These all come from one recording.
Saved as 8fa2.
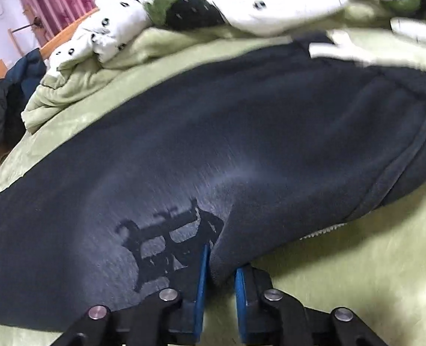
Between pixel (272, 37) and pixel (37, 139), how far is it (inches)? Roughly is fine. about 26 inches
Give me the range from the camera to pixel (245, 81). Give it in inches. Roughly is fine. about 9 inches
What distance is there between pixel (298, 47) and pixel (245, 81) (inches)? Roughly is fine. about 4 inches
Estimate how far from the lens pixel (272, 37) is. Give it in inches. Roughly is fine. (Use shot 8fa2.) about 16 inches
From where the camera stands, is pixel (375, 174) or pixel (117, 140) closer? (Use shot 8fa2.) pixel (375, 174)
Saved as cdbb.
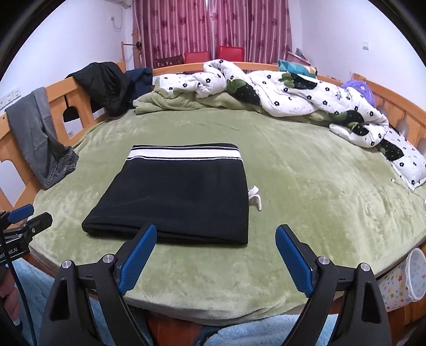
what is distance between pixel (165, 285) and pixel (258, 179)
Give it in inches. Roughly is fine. about 13 inches
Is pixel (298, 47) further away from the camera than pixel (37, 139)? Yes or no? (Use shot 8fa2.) no
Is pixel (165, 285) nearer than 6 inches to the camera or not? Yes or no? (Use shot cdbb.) no
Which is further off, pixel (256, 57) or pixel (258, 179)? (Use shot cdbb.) pixel (256, 57)
